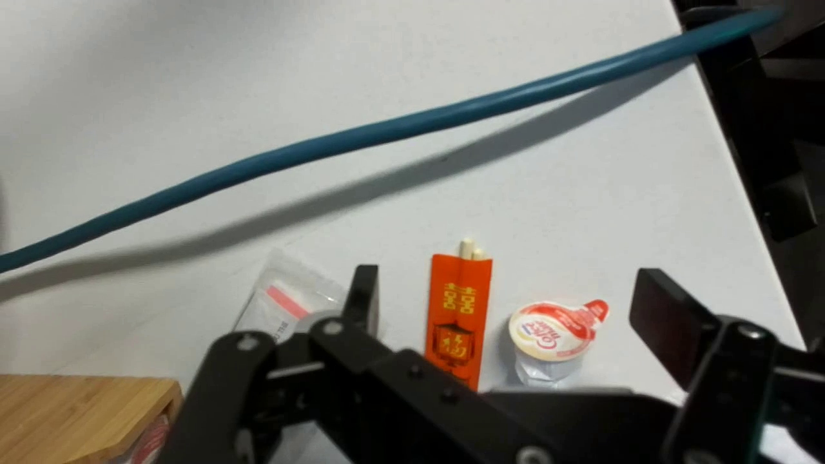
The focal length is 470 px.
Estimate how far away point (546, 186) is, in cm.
20.0
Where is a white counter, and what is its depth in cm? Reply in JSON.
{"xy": [580, 212], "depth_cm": 20.2}
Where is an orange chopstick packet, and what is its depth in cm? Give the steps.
Position in the image: (457, 316)
Endpoints: (428, 310), (486, 316)
Size in the image = √((486 - 428)² + (316 - 310)²) = 58 px
Actual size ≈ 2.8 cm
Depth = focal length × actual size / size in the image = 470 × 2.8 / 58 = 22.7 cm
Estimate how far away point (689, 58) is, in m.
0.178
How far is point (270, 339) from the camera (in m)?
0.110
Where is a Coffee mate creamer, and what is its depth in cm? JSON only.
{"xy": [552, 342], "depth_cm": 19.8}
